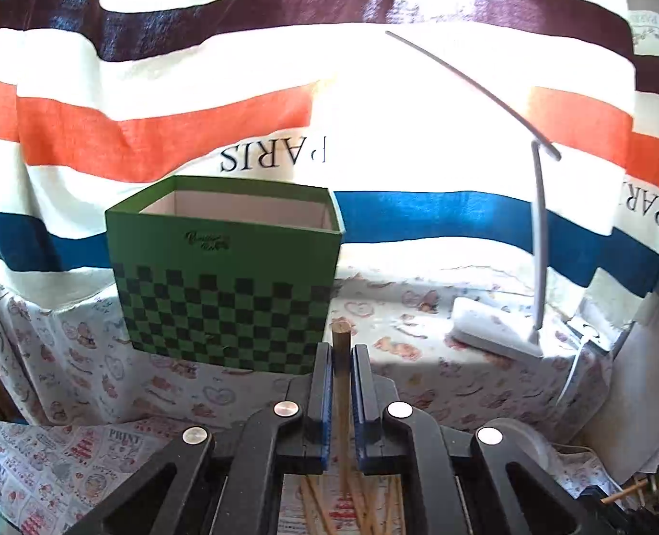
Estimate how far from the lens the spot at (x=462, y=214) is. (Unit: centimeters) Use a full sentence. In this image, the depth of the spot at (x=462, y=214) is roughly 33.5 cm.
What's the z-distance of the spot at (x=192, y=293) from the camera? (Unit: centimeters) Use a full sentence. The camera is separated from the spot at (x=192, y=293) by 19.7 cm.
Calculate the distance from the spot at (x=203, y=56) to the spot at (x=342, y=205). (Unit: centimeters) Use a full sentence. The estimated distance from the spot at (x=342, y=205) to the spot at (x=203, y=56) is 22.3 cm.
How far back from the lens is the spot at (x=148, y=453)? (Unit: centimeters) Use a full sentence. The distance between the lens and the spot at (x=148, y=453) is 24.6 cm.
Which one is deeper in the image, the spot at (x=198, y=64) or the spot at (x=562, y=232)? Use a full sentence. Measured from the camera, the farther of the spot at (x=562, y=232) and the spot at (x=198, y=64) is the spot at (x=562, y=232).
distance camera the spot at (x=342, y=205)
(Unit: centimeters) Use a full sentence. Measured from the camera, the spot at (x=342, y=205) is 33.9 cm away.
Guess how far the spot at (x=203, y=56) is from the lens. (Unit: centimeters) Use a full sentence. Looking through the camera, the spot at (x=203, y=56) is about 17.3 cm away.
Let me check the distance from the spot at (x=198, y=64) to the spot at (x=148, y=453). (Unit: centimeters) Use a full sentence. The actual distance between the spot at (x=198, y=64) and the spot at (x=148, y=453) is close to 39.9 cm.
